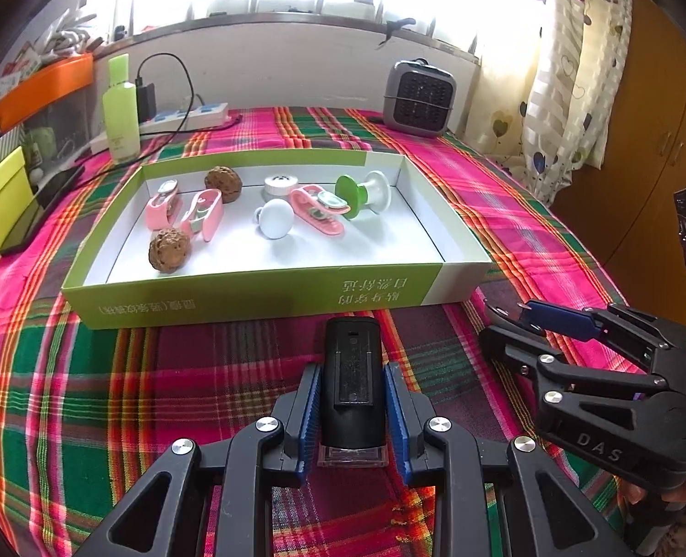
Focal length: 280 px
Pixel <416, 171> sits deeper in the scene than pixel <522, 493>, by 0.181 m.
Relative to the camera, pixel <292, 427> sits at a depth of 0.075 m.
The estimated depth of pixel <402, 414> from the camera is 0.081 m.
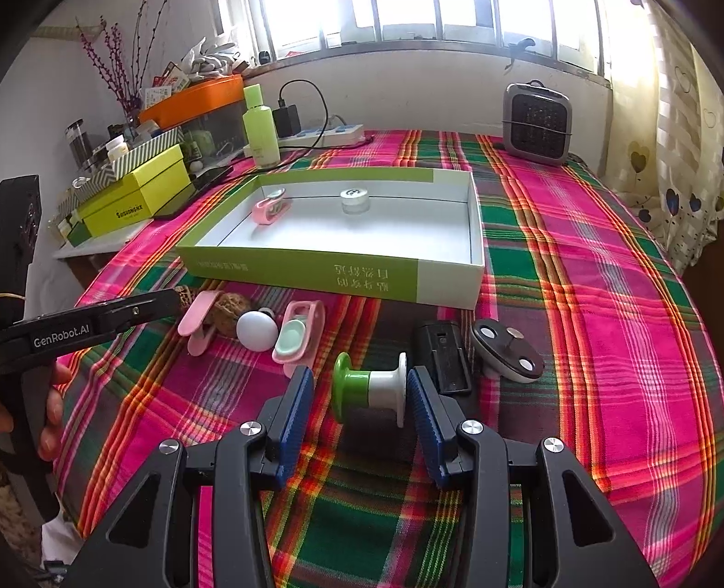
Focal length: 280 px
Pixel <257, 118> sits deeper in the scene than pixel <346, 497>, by 0.274 m.
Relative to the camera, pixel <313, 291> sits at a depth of 0.197 m.
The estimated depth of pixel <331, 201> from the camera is 0.289 m.
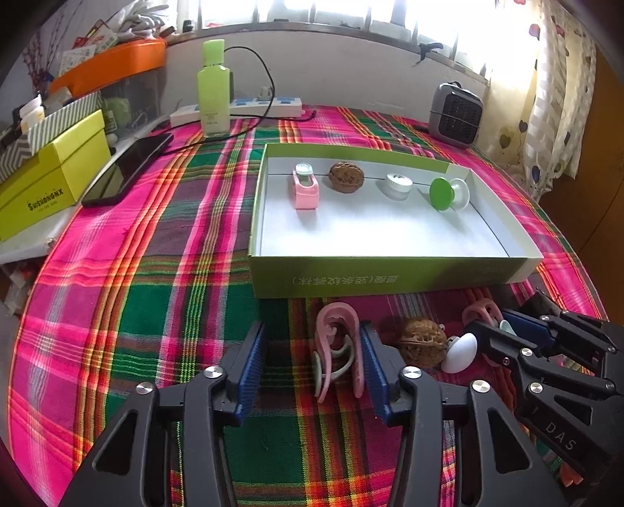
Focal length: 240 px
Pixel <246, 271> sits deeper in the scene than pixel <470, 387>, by 0.086 m.
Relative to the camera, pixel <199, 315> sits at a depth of 0.128 m.
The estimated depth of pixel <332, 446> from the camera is 0.090 m.
